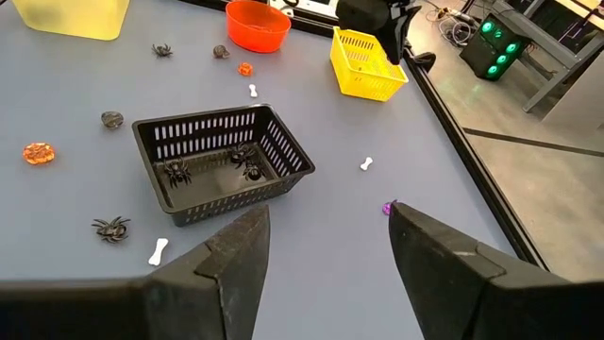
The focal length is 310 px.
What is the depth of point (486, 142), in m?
2.291
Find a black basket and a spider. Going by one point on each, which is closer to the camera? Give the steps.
Black basket: at (222, 161), depth ≈ 36.4 cm
Spider: at (111, 227), depth ≈ 27.6 cm
Depths: 27.6 < 36.4
Answer: spider
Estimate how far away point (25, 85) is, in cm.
35.4
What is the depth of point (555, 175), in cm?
226.3
